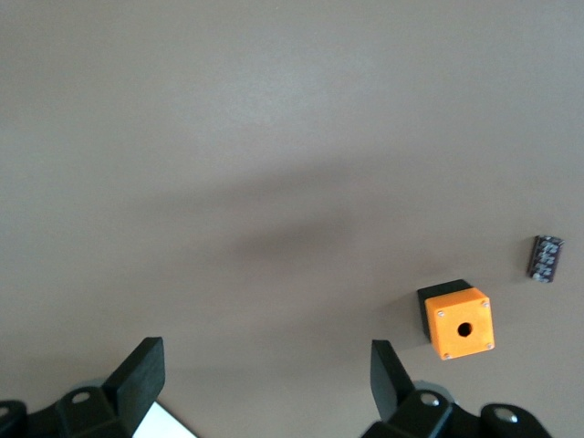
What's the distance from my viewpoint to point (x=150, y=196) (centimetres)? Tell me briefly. Along the camera's viewing axis, point (x=150, y=196) is 46.6 centimetres out.
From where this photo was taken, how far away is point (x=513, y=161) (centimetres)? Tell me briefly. Seen from the camera, point (x=513, y=161) lies at a depth of 47.4 centimetres.
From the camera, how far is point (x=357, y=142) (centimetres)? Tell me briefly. Along the camera's viewing axis, point (x=357, y=142) is 46.0 centimetres out.
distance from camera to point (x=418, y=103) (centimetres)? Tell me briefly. Point (x=418, y=103) is at a depth of 45.1 centimetres.
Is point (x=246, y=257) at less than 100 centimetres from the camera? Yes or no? yes
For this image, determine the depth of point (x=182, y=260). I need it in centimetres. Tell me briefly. Point (x=182, y=260) sits 48.9 centimetres from the camera.
